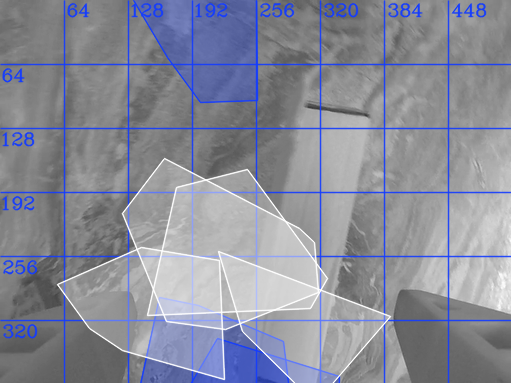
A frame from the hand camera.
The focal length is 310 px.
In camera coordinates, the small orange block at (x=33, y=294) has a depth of three hundred six millimetres.
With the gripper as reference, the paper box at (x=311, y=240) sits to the right.
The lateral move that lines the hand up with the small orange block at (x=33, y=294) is two hundred twenty-six millimetres left.
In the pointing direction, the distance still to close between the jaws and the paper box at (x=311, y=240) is sixty-six millimetres.
